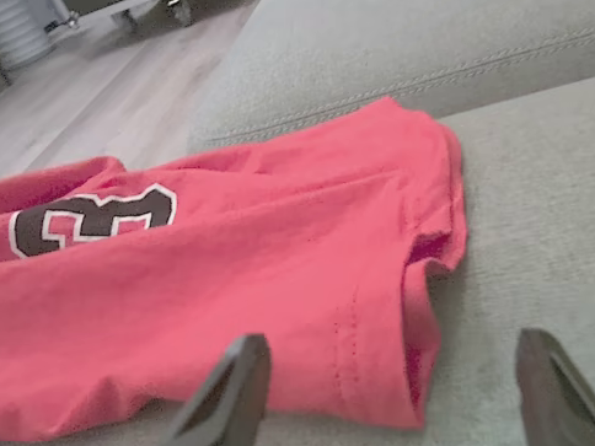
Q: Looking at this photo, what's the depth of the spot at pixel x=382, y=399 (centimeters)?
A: 14.0
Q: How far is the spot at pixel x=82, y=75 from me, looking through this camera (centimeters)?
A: 255.2
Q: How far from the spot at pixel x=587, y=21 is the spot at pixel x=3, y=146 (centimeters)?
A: 204.5
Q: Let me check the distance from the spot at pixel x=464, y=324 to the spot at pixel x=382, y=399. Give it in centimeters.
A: 4.0
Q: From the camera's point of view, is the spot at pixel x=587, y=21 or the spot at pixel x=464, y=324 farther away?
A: spot at pixel x=587, y=21
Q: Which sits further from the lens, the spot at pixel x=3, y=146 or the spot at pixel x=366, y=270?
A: spot at pixel x=3, y=146
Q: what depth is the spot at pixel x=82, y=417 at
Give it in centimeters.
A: 18.3
